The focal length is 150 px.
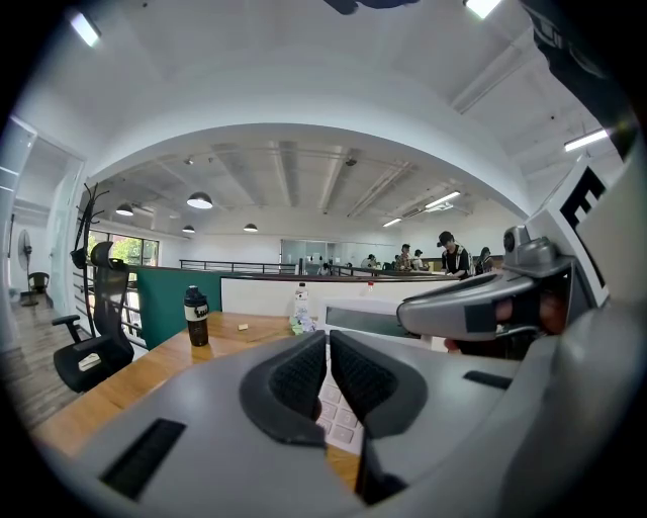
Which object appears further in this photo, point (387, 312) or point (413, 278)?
point (413, 278)

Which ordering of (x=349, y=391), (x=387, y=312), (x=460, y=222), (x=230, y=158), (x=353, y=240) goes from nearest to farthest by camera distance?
(x=349, y=391), (x=387, y=312), (x=230, y=158), (x=460, y=222), (x=353, y=240)

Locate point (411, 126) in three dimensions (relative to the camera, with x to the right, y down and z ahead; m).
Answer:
(0.851, -1.268, 1.083)

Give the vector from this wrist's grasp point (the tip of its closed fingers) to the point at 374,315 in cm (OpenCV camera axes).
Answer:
(3.6, -0.3, 1.5)

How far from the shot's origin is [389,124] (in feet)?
3.419

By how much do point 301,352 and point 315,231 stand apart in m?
5.319

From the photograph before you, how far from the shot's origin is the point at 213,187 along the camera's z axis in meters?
3.770

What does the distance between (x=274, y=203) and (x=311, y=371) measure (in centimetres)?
556.3

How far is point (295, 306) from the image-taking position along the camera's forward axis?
731mm

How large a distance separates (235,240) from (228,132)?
16.300 ft

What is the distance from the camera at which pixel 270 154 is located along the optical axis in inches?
114.25

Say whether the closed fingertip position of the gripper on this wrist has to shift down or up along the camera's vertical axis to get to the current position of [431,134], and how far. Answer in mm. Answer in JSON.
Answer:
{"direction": "up", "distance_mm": 1331}

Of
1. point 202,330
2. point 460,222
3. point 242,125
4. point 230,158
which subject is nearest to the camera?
point 202,330

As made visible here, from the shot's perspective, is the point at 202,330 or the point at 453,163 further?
the point at 453,163

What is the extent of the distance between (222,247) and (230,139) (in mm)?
5109

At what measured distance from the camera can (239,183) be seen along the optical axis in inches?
145.90

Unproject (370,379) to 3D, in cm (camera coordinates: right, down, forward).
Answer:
(2.2, 5.9, 6.0)

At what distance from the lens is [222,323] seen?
63.3 centimetres

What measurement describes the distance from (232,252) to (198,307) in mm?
5621

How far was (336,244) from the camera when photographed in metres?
5.137

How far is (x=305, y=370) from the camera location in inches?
2.91

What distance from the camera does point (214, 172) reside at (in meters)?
3.107

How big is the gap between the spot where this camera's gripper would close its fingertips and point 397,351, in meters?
0.054

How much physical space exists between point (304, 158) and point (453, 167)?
2989mm

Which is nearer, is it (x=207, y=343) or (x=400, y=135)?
(x=207, y=343)

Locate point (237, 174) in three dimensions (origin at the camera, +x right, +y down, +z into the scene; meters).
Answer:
(-2.280, -2.187, 3.398)

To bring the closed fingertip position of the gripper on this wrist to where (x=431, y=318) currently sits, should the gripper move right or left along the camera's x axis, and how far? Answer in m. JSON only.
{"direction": "right", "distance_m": 0.067}
